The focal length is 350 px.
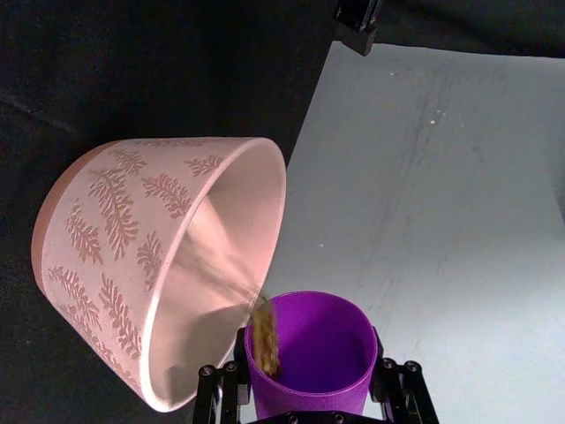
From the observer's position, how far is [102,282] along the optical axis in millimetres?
125

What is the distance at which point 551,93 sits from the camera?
0.691 m

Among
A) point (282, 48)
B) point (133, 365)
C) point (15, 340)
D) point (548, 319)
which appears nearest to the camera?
point (133, 365)

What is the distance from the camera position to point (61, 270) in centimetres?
13.9

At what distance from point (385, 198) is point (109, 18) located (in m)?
0.645

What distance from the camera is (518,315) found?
64.3 centimetres

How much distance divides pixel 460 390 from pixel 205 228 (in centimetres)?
65.1

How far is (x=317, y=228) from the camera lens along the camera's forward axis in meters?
0.747

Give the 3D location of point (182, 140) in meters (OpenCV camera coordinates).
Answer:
(-0.045, -0.032, 0.157)

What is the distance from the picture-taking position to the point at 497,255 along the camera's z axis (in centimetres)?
66.7

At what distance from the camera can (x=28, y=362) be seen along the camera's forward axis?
17.2cm

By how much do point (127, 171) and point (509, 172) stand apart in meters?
0.752

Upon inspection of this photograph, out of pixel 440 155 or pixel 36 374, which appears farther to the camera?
pixel 440 155

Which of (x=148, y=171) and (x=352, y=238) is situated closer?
(x=148, y=171)

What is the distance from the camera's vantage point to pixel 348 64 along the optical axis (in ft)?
2.588

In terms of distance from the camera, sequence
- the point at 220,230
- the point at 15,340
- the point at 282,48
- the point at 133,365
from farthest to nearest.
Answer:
the point at 282,48
the point at 220,230
the point at 15,340
the point at 133,365

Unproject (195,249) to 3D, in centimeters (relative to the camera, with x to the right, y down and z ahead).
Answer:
(-5.8, 2.5, 23.4)

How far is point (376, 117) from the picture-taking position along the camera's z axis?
2.480ft

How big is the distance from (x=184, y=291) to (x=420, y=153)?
25.08 inches

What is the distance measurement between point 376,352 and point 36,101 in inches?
6.61

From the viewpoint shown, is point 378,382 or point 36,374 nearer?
point 378,382

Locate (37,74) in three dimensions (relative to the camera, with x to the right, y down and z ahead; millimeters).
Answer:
(-94, -53, 133)

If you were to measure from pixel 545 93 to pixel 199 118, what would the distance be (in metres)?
0.760
